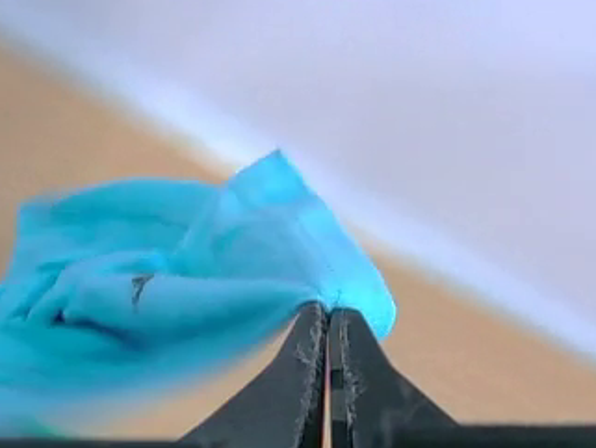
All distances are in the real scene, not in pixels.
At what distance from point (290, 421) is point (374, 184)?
66.4cm

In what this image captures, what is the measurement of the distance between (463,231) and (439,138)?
0.141 m

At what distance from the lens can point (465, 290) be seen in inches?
32.01

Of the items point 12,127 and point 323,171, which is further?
point 323,171

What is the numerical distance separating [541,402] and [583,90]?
0.380 m

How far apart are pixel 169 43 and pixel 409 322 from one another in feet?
1.197

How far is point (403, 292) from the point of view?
0.775 meters

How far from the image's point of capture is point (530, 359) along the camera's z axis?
2.669ft

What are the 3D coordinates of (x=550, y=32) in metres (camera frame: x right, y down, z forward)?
(0.191, -0.145, 0.540)

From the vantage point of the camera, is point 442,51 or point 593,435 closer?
point 593,435

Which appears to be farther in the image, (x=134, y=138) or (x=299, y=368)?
(x=134, y=138)

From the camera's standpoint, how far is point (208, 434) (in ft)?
0.283

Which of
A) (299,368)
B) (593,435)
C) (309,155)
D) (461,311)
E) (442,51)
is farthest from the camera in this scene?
(461,311)

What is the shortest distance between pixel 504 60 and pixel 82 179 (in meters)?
0.381

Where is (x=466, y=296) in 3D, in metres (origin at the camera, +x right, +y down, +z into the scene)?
(0.191, 0.082, 0.811)

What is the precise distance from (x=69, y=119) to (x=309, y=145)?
0.740ft

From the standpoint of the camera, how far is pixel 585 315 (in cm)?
82.8

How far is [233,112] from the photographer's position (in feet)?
2.346

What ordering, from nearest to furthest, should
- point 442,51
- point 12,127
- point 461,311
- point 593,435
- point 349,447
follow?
1. point 593,435
2. point 349,447
3. point 442,51
4. point 12,127
5. point 461,311

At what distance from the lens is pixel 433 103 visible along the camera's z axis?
0.631m

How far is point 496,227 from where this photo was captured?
744mm

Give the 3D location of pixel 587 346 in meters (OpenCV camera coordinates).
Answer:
(0.348, 0.148, 0.853)

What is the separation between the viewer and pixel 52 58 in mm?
709
